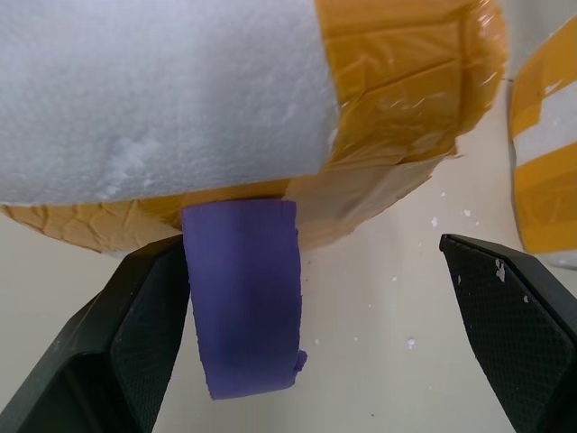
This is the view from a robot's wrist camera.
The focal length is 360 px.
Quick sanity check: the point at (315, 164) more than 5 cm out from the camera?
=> yes
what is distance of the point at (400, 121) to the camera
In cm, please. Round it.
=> around 6 cm
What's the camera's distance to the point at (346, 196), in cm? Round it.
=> around 9 cm
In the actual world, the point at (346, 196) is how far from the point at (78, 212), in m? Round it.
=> around 0.06 m
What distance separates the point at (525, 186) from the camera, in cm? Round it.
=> around 26 cm
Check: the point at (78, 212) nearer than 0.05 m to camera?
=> no
